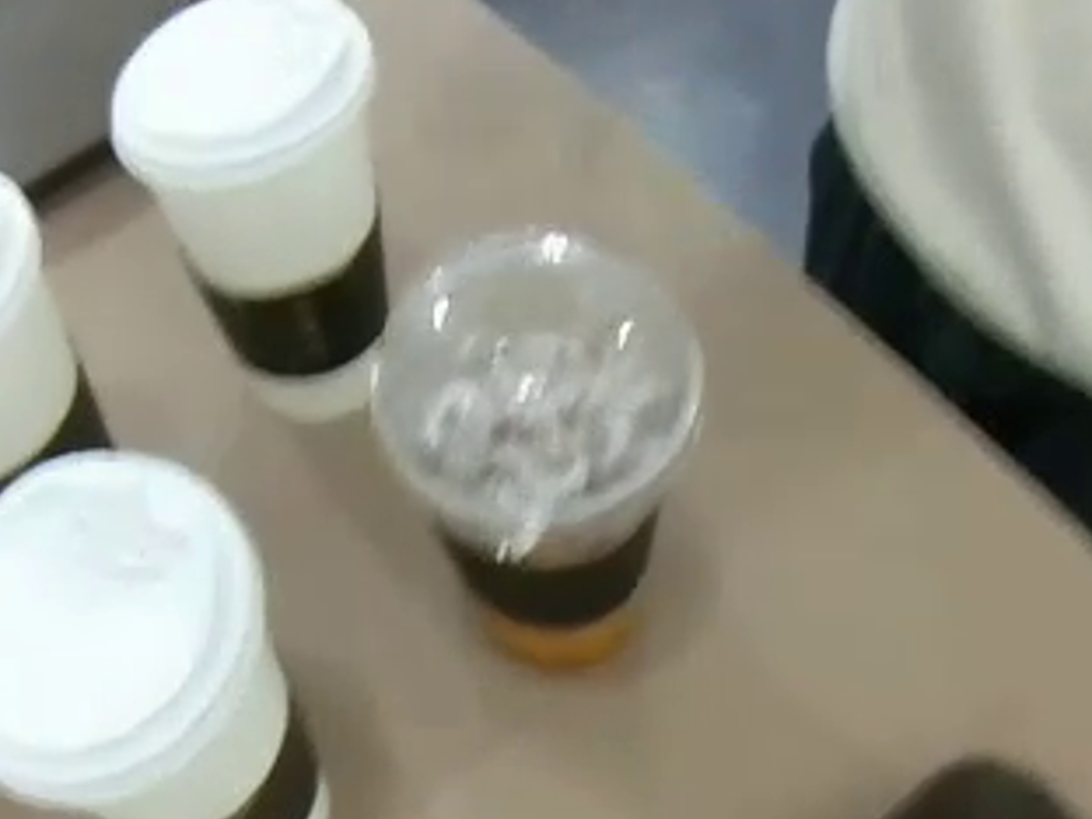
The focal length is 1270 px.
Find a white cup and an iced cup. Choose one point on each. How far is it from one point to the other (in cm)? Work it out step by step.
White cup: pixel (106, 670), depth ≈ 27.5 cm
Iced cup: pixel (540, 362), depth ≈ 31.5 cm
Offset across the image ≈ 12.5 cm
Depth offset = 31.5 − 27.5 = 4.0 cm
Straight-line distance = √(offset across the image² + depth offset²) = √(12.5² + 4.0²) = 13.1 cm
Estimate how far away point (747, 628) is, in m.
0.472
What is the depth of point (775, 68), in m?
1.919
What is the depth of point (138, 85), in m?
0.373
